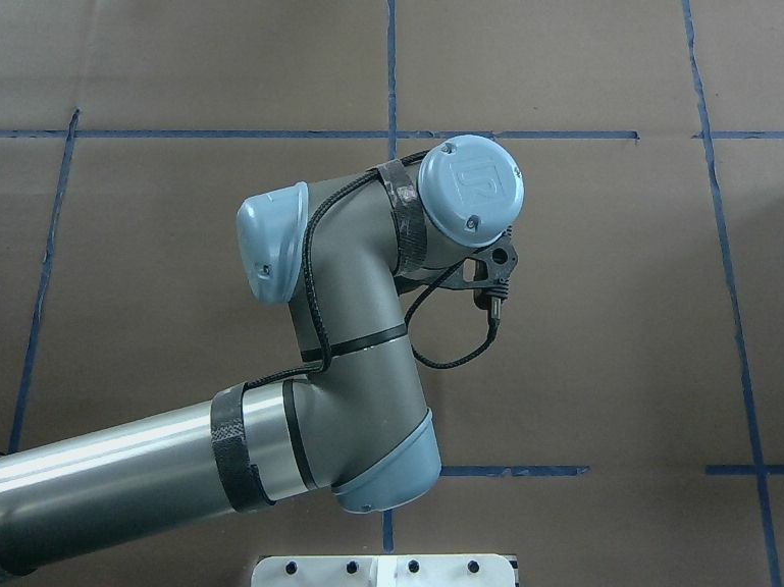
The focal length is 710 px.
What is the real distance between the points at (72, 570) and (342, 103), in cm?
59.5
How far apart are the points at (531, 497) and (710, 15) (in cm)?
67.3
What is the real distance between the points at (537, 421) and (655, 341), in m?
0.162
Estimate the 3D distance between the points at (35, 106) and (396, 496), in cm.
72.4
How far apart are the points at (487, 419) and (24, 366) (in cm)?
51.5
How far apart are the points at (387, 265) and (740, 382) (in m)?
0.512
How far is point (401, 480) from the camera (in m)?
0.455
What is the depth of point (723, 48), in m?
0.942
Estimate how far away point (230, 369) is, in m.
0.794
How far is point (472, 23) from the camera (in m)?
0.961
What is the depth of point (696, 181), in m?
0.882
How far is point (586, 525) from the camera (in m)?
0.739
